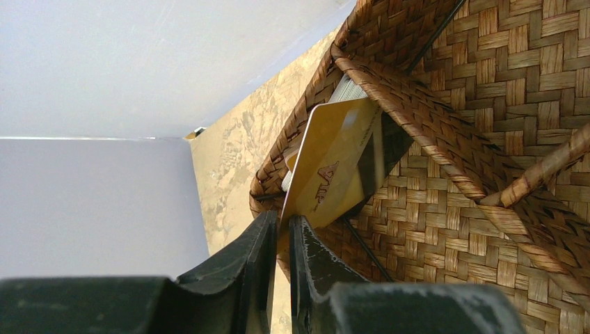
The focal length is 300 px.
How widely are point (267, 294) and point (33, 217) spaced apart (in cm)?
36.4

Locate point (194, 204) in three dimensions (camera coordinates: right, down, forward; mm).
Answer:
(-158, 55, 453)

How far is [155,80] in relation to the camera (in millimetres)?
281

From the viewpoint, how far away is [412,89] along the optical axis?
0.167m

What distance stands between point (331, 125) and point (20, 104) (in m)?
0.312

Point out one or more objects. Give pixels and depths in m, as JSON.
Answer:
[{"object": "woven divider", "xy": [417, 118], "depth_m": 0.128}, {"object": "wicker basket", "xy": [487, 83], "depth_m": 0.161}, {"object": "gold card", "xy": [337, 160], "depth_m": 0.142}]

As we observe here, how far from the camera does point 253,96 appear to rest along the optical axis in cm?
31.7

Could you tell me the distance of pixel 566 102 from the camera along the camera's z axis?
13.8cm

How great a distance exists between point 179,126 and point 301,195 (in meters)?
0.325

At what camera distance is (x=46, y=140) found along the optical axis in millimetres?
362

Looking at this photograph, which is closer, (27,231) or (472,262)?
(472,262)

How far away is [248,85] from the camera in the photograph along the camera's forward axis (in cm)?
31.3

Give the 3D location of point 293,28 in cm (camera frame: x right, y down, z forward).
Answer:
(-0.4, -11.4, 24.3)

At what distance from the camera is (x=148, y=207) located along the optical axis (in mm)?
417

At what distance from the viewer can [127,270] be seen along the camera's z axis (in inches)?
15.01

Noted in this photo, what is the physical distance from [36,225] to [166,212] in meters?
0.142

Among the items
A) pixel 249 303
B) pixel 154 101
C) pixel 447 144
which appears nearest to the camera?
pixel 249 303

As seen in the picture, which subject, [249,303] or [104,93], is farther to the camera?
[104,93]
